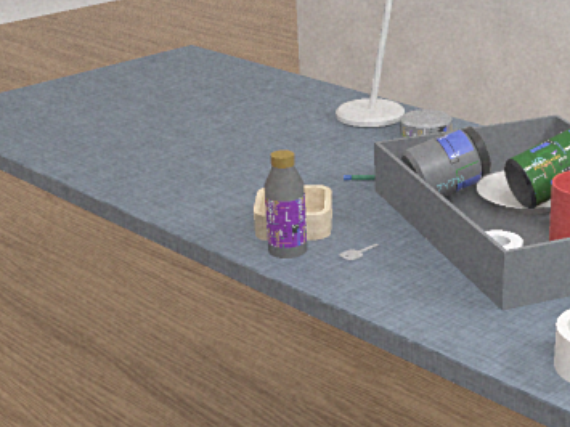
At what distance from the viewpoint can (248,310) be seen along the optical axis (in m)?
2.87

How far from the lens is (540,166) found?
1.43 meters

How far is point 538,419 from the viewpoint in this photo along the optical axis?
109.7cm

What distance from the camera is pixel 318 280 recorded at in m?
1.36

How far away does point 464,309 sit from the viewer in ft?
4.16

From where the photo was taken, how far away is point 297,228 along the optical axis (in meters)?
1.41

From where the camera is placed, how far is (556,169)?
4.680 feet

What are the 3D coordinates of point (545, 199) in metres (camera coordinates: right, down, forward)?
(0.345, -0.019, 1.441)

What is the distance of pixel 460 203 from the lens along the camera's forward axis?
1548 mm

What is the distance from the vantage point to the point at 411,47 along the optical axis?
236.1 cm
